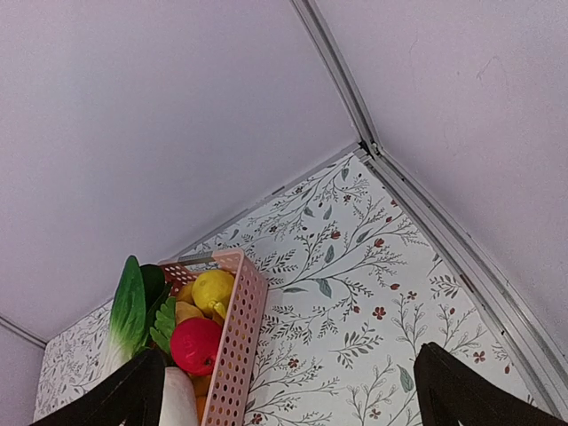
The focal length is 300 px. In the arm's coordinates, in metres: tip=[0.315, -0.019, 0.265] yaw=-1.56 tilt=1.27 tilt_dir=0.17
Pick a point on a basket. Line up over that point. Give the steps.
Basket: pixel (227, 394)
Spot straight below the gripper: (405, 412)
Offset right in the image: about -0.195 m
Offset up in the image: about 0.040 m
Image right, in the arm's axes = (cos(yaw), sin(yaw)) = (cos(-1.56), sin(-1.56)) = (0.011, -1.000)
Image up, in the arm's axes = (-sin(yaw), cos(yaw)) = (1.000, 0.011)
Move = offset right * image right + offset up * image up = -0.195 * (0.011, -1.000) + 0.040 * (1.000, 0.011) = (0.038, 0.195) m
New position = tip + move = (0.315, -0.019) + (0.038, 0.195) = (0.353, 0.176) m
Length of the move = sqrt(0.038^2 + 0.195^2) = 0.199 m
Lined up before the move (within 0.02 m)? 0.199 >= 0.02, so no
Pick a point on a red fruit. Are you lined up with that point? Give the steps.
Red fruit: pixel (196, 339)
Spot straight below the gripper: (405, 412)
Offset right in the image: about -0.206 m
Offset up in the image: about 0.098 m
Image right, in the arm's axes = (cos(yaw), sin(yaw)) = (cos(-1.56), sin(-1.56)) = (0.011, -1.000)
Image up, in the arm's axes = (-sin(yaw), cos(yaw)) = (1.000, 0.011)
Move = offset right * image right + offset up * image up = -0.206 * (0.011, -1.000) + 0.098 * (1.000, 0.011) = (0.096, 0.207) m
New position = tip + move = (0.315, -0.019) + (0.096, 0.207) = (0.411, 0.188) m
Length of the move = sqrt(0.096^2 + 0.207^2) = 0.228 m
Lined up (within 0.02 m)? 0.228 >= 0.02, so no
